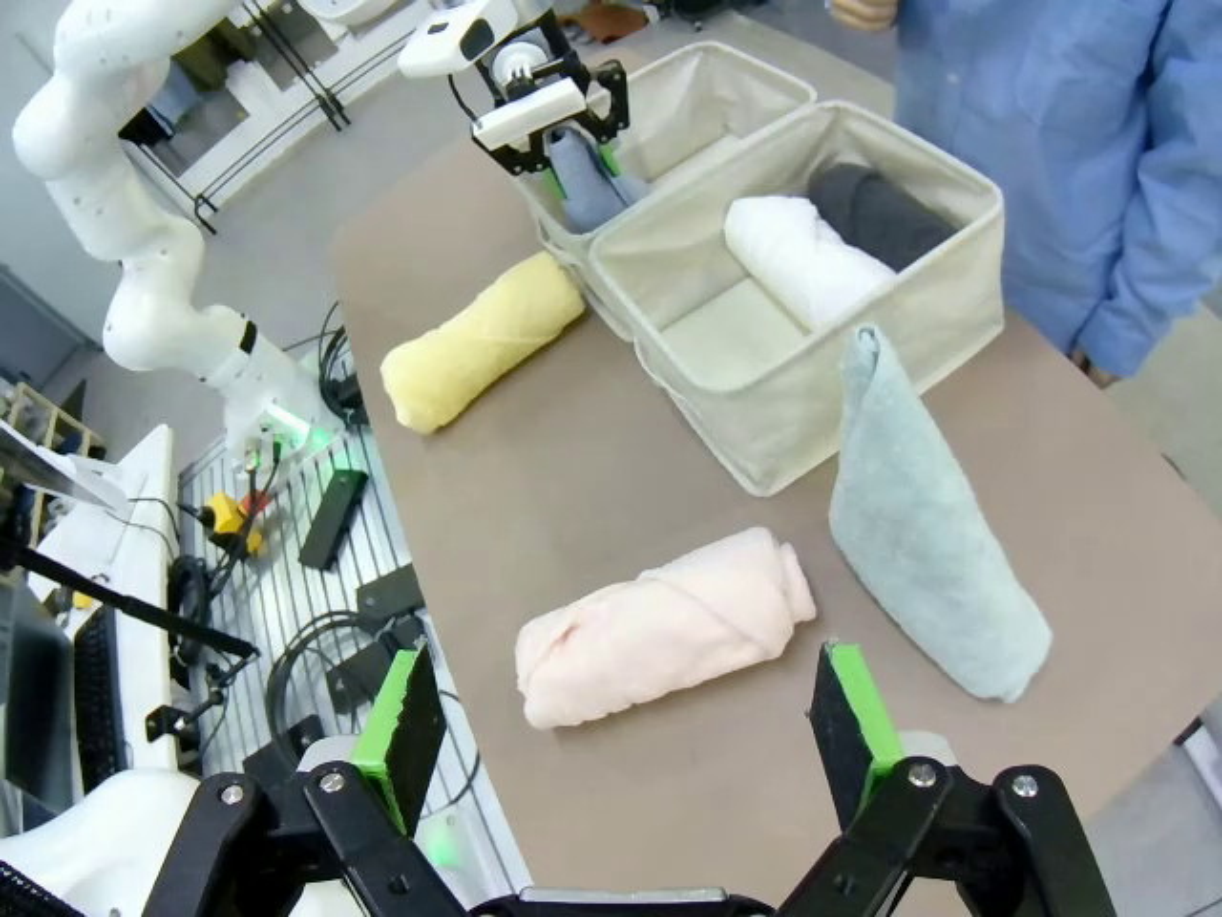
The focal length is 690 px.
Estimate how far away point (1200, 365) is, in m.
1.223
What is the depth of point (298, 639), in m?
0.819
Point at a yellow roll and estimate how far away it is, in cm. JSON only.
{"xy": [434, 373], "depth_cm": 67.2}
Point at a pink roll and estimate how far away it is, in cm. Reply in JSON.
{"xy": [715, 612], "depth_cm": 44.3}
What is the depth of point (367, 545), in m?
0.890
